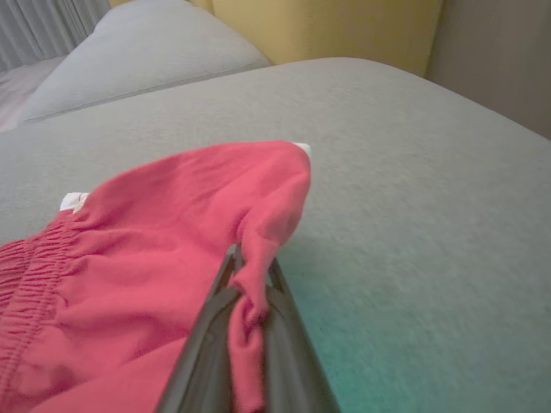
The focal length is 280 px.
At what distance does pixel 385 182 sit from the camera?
209 millimetres

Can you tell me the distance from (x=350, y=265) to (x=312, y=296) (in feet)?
0.098

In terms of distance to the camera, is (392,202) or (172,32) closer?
(392,202)

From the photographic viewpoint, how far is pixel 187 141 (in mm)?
249

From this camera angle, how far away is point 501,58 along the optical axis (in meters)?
0.560

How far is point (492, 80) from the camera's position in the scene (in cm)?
58.3

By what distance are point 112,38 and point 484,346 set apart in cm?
94.8

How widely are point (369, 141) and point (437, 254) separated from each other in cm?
11.5

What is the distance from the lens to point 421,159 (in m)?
0.230

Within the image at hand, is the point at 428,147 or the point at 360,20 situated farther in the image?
the point at 360,20

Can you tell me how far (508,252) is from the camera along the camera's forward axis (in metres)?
0.167

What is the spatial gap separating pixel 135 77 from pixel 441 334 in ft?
2.037

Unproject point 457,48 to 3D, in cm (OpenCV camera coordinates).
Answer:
(35.6, -31.0, 60.4)

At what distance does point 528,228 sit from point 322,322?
0.469ft

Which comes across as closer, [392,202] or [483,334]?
[483,334]

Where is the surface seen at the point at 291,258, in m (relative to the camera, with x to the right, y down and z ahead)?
(0.009, 0.030, 0.163)

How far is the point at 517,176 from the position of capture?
0.712 feet

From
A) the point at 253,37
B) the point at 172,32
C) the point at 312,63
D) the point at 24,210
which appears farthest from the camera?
the point at 253,37

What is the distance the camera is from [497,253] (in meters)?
0.167

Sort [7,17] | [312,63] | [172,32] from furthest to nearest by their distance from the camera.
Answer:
1. [7,17]
2. [172,32]
3. [312,63]

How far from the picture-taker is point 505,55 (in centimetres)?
55.4

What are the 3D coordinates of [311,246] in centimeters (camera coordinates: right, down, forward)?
(2.1, 2.4, 16.9)

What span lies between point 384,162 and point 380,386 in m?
0.159
